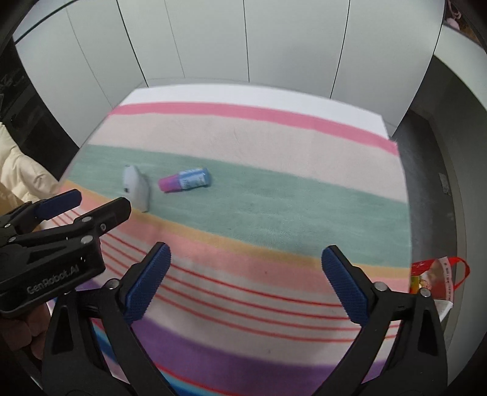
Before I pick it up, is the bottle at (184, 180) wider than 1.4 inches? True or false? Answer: false
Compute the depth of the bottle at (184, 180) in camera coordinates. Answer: 19.1 centimeters
